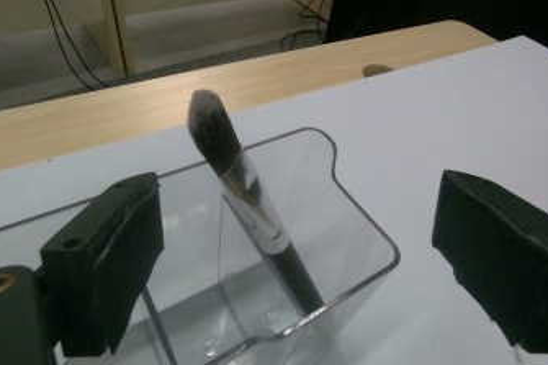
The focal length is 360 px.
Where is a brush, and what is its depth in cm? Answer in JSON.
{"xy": [211, 130], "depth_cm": 10.7}
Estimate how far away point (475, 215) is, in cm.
7.5
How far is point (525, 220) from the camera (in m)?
0.065
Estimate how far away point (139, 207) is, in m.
0.089
